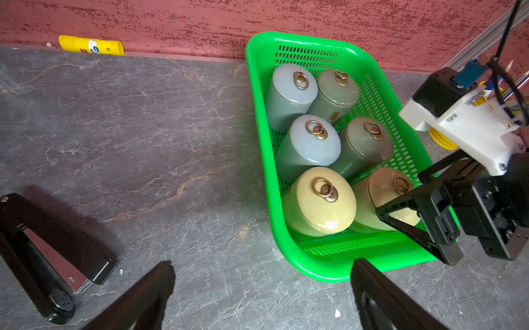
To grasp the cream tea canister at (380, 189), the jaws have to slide right.
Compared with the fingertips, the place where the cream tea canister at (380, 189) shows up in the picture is higher.
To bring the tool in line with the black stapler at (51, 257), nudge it left.
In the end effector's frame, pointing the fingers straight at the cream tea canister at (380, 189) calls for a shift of 0.159 m to the right and 0.052 m down.
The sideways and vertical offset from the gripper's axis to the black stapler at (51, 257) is 0.231 m to the left and 0.089 m down.
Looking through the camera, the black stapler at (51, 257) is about 0.202 m away.
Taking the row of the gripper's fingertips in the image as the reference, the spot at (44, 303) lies below it.
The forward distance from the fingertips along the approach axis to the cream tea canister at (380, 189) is 0.145 m.
